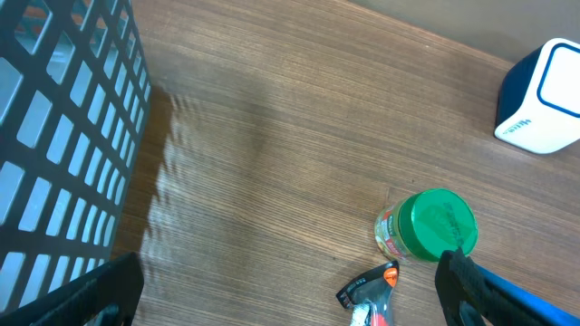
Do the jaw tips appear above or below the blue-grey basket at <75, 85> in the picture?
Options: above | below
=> below
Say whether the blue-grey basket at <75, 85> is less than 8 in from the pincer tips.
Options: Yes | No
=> Yes
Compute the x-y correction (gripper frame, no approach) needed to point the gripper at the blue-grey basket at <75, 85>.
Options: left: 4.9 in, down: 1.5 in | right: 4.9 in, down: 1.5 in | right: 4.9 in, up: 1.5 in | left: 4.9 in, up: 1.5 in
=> left: 4.9 in, up: 1.5 in
